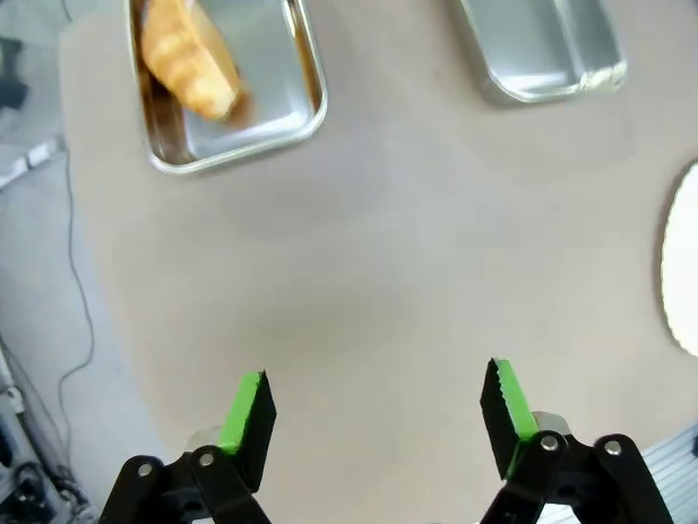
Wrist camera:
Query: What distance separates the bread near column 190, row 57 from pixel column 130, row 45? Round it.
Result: I'd say 0.06 metres.
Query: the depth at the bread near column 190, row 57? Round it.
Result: About 0.23 metres.
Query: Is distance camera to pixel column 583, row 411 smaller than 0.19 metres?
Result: no
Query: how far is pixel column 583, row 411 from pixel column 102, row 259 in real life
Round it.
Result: Close to 0.47 metres.
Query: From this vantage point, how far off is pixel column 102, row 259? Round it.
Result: Around 0.31 metres.
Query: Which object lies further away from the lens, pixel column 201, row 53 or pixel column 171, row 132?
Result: Pixel column 171, row 132 is the farther one.
